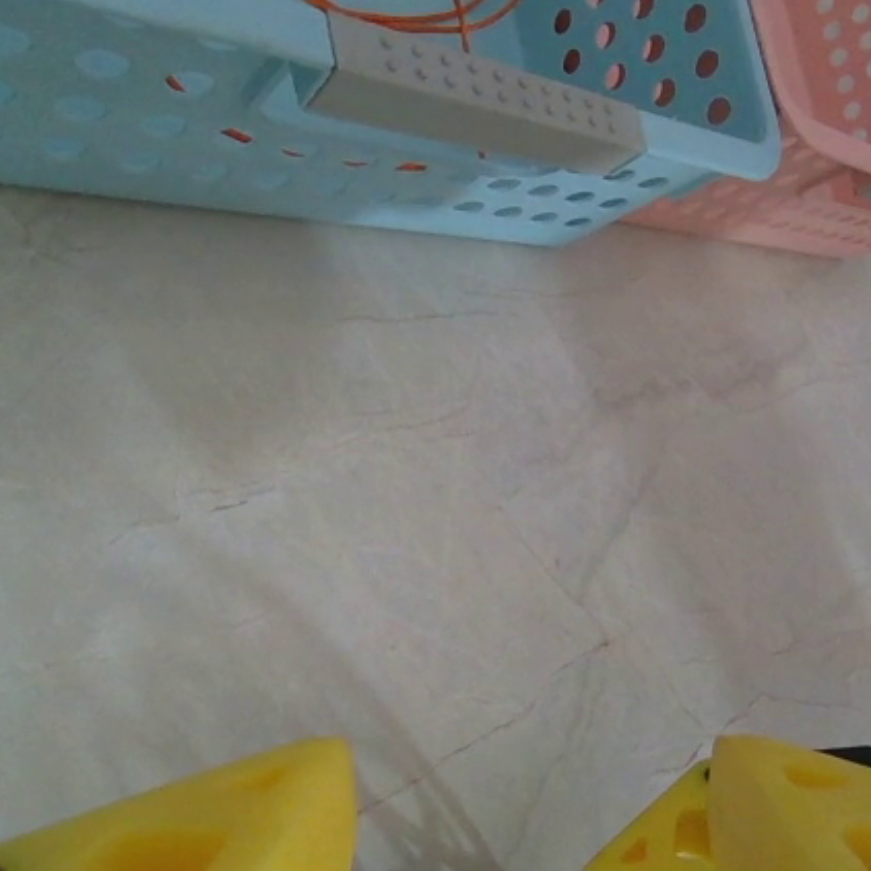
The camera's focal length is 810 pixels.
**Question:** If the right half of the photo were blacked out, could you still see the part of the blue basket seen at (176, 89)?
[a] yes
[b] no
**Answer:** [a] yes

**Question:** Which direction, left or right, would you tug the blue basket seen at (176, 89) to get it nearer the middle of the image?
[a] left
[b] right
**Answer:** [b] right

